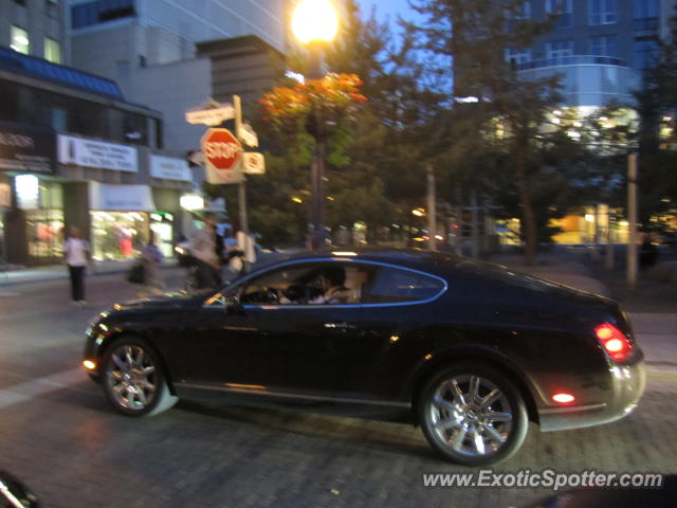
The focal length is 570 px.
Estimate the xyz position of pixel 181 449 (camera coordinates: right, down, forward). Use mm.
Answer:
(-1232, 1530, 4469)

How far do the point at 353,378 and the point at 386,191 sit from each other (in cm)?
1178

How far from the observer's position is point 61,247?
88.2 ft

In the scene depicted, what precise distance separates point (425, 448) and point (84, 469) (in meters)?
2.54

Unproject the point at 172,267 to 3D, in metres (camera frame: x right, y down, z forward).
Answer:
(-7.34, 0.59, 25.27)

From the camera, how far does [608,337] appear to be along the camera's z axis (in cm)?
392

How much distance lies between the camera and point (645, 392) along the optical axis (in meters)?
5.79

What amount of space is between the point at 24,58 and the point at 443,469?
31452mm

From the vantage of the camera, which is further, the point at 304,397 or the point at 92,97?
the point at 92,97

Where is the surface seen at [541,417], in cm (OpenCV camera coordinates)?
(141, 113, 396)

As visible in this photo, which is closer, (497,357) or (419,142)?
(497,357)

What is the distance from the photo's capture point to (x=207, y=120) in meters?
9.02

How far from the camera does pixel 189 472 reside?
4051 millimetres

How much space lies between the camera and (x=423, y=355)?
4137 millimetres

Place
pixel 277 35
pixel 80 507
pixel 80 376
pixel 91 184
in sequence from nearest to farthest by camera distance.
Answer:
pixel 80 507 → pixel 80 376 → pixel 91 184 → pixel 277 35

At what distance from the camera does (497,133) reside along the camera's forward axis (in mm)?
15445

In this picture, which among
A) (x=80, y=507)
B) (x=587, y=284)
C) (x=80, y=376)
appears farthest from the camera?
(x=587, y=284)

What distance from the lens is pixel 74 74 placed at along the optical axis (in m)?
31.2

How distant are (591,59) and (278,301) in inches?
1516

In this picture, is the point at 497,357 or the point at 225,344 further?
the point at 225,344

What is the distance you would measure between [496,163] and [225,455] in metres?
13.5

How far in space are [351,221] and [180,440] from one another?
9.67m

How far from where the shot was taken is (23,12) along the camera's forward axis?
31172 mm
